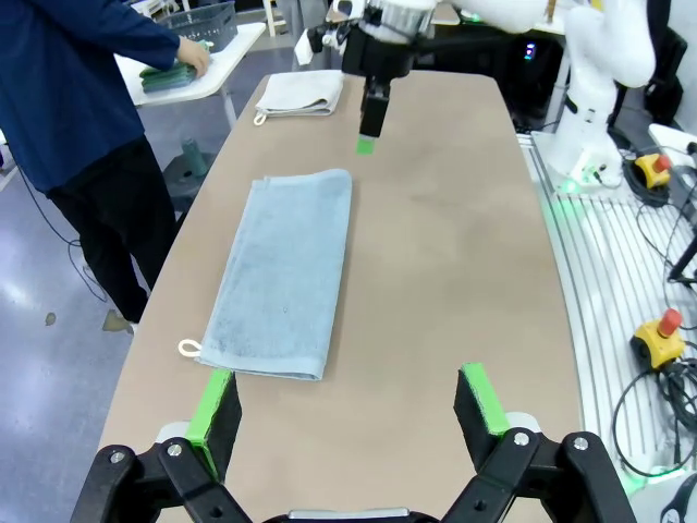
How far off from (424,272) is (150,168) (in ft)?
2.35

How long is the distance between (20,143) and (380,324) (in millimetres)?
821

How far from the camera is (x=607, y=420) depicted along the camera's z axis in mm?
511

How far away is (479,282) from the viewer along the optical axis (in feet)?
1.72

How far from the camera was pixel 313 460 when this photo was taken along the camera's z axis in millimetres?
400

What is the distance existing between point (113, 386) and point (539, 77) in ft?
9.35

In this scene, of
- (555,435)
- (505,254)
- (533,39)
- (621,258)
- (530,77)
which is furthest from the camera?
(530,77)

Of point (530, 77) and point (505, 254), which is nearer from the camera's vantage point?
point (505, 254)

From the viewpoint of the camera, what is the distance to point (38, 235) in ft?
6.41

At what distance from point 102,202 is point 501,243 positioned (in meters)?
0.85

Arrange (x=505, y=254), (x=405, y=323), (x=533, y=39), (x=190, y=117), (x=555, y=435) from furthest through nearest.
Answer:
(x=190, y=117), (x=533, y=39), (x=505, y=254), (x=405, y=323), (x=555, y=435)

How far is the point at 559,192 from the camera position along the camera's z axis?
80.6 cm

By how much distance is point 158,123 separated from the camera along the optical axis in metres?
2.57

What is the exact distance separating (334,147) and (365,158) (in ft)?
0.23

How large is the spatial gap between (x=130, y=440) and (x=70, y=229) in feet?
6.92

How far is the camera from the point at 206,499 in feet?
0.24

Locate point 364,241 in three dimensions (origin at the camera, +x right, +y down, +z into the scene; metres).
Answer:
(0.025, -0.041, 0.581)

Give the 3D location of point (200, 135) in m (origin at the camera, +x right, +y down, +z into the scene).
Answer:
(-0.965, -0.881, 2.392)

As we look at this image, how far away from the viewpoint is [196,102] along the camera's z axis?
2.69 meters

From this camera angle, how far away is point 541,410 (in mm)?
410

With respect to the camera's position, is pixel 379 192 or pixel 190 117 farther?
pixel 190 117

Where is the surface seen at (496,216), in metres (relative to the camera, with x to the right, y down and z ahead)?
(0.237, -0.084, 0.595)

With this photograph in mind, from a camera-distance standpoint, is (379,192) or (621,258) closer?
(379,192)
